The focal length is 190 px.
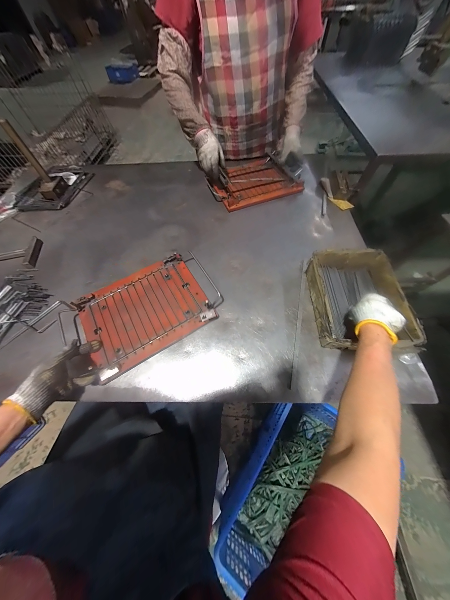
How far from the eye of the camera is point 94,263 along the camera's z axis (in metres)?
0.594

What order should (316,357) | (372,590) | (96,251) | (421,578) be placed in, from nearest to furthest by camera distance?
1. (372,590)
2. (316,357)
3. (96,251)
4. (421,578)

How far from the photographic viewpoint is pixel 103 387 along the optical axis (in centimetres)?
42.9

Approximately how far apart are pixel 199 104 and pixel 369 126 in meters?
0.619

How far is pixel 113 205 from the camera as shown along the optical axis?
75.3 centimetres

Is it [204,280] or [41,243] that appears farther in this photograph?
[41,243]

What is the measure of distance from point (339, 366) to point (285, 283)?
0.236 metres

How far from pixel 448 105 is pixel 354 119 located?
1.420 ft

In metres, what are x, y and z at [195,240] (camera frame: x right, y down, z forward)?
(-0.094, -0.191, 0.624)

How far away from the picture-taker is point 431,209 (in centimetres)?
118.7

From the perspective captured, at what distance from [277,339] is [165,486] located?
328 millimetres

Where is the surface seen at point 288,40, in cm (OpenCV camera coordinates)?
(18.9, -77.4, 57.4)

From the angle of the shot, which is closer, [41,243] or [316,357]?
[316,357]

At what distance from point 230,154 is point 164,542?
1.071 meters

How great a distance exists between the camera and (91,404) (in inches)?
21.89

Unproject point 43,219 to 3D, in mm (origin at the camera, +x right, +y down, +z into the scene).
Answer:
(-666, -296, 707)

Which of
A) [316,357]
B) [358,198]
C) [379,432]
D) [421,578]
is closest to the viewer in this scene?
[379,432]

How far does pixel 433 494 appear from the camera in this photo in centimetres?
78.8

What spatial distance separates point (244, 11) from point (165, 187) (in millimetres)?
507

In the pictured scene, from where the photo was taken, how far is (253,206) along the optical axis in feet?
2.264

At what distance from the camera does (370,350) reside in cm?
29.4

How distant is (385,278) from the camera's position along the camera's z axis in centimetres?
46.6

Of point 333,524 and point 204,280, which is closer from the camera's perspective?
point 333,524
